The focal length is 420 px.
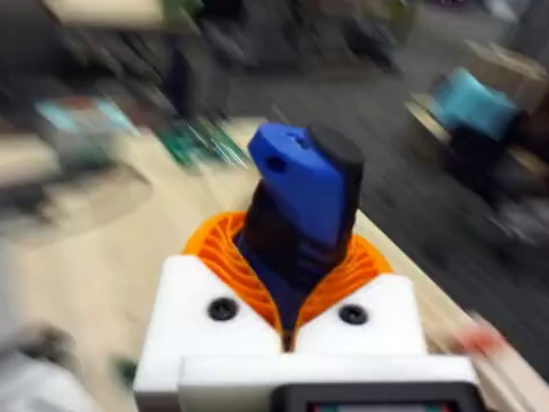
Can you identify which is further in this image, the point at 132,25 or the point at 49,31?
the point at 132,25

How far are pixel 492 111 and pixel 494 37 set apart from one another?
3.44 metres

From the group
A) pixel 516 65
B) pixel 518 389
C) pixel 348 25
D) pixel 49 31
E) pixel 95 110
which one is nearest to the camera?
pixel 518 389

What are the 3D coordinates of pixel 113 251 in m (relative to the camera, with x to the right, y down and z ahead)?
(-0.239, 0.067, 0.625)

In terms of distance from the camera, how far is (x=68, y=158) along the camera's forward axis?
0.78 metres

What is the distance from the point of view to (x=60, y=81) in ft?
5.18

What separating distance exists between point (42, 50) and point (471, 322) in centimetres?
169.3

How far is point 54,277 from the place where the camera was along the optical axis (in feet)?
1.85

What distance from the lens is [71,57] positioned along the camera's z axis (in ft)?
8.18

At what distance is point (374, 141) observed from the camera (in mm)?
3278

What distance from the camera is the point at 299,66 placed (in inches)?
172.60

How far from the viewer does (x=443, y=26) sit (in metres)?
5.23

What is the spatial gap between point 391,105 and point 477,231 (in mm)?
1836

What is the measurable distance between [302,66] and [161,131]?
3.75 metres

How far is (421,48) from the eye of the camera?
5.67 m

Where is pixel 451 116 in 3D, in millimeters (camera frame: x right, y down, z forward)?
(829, -423, 1956)

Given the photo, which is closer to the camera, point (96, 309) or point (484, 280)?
point (96, 309)
